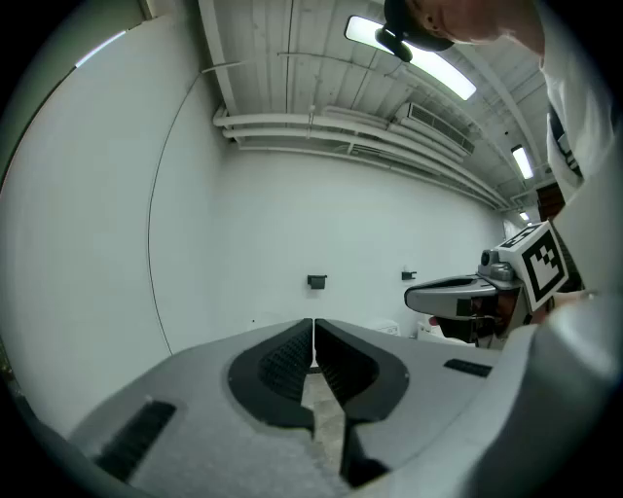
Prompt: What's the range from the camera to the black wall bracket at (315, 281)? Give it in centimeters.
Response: ~134 centimeters.

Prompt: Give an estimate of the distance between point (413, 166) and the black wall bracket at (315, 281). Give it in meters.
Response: ~2.17 meters.

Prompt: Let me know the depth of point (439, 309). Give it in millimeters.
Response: ~122 millimeters.

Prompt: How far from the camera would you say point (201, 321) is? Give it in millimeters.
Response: ~1124 millimeters.

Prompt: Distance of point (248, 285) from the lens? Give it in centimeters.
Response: ~134 centimeters.

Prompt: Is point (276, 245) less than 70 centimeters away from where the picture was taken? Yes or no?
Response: No.

